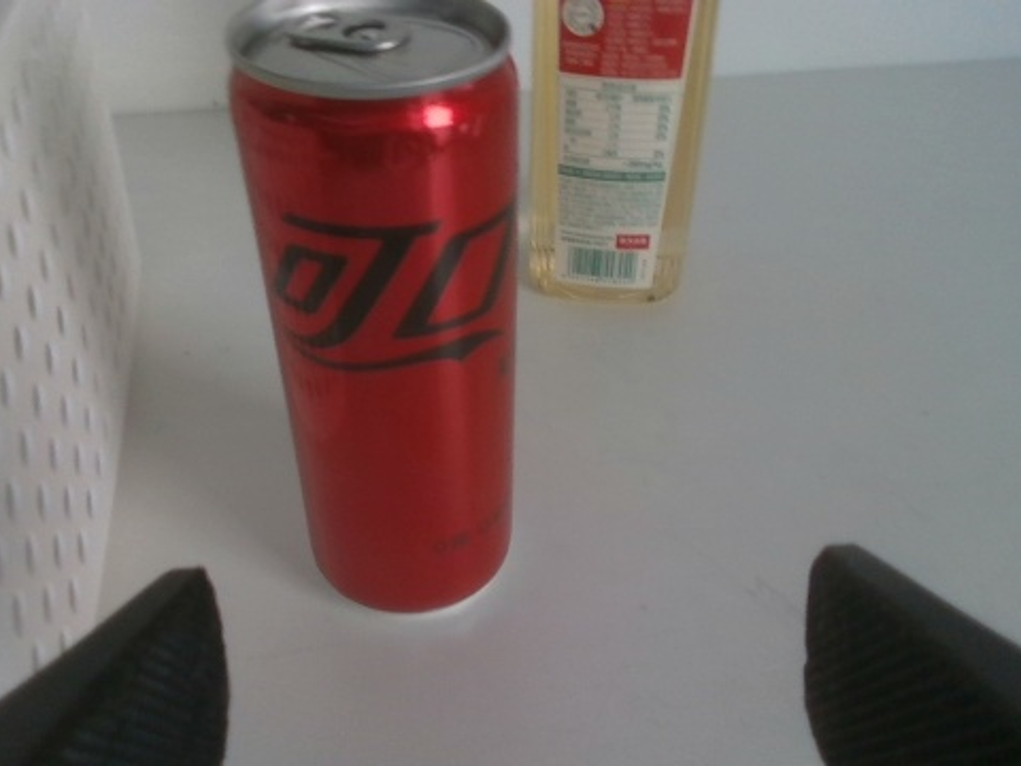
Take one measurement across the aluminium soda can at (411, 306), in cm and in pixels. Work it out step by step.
Real span: about 5.2 cm
Opposite edges: (269, 306), (515, 306)
Span in the image = 515 - 269 = 246 px
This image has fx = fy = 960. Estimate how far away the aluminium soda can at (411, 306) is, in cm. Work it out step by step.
Depth = focal length * real span / span in the image = 960 * 5.2 / 246 = 20.3 cm
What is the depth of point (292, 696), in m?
0.241
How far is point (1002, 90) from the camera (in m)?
0.539
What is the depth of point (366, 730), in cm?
23.4
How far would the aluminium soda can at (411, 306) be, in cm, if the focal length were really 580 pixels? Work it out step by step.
Depth = focal length * real span / span in the image = 580 * 5.2 / 246 = 12.3 cm
